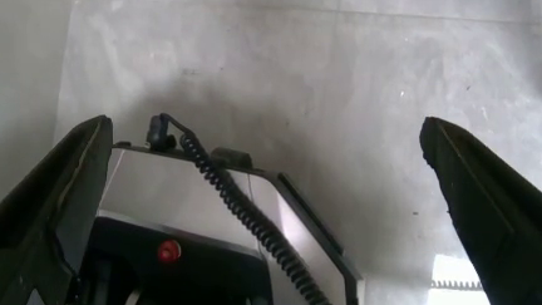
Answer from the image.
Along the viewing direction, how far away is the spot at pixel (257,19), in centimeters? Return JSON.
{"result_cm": 70.6}
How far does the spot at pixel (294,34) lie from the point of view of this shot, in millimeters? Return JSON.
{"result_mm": 691}
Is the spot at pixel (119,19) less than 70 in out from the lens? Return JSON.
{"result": true}
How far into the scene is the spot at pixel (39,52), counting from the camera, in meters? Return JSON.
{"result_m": 0.765}
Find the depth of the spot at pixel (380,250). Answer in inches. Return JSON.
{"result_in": 26.7}
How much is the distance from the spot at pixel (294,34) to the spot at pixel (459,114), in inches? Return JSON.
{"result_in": 11.2}
